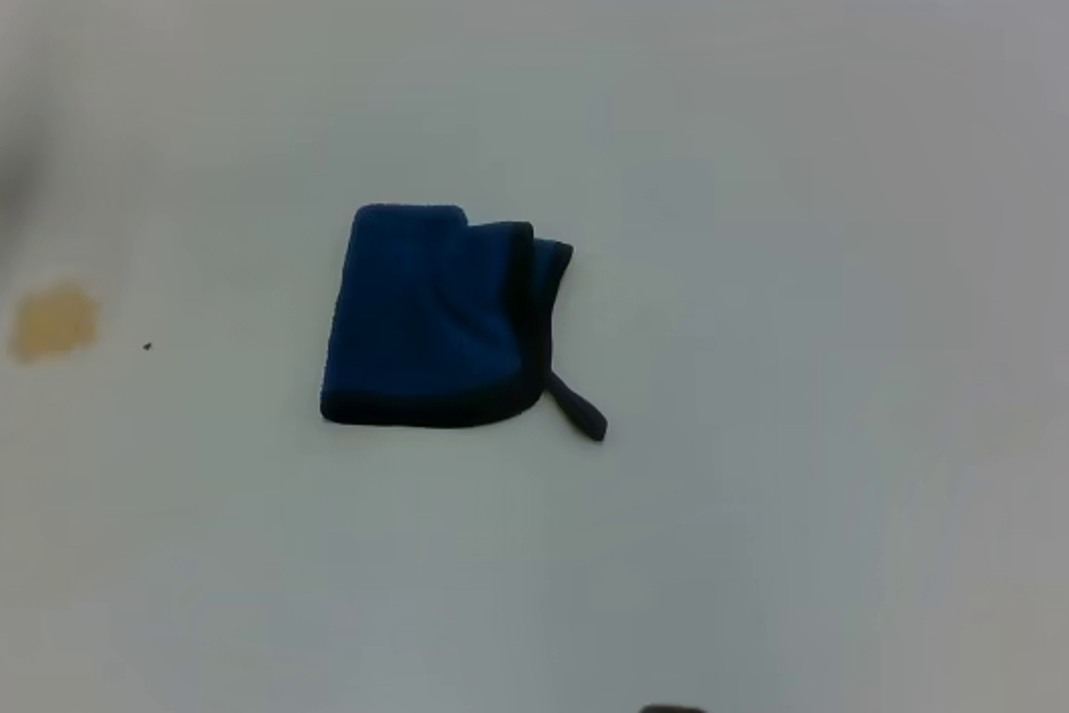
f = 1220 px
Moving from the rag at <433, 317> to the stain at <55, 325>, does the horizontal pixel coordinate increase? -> no
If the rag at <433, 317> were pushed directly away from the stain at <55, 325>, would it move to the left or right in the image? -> right
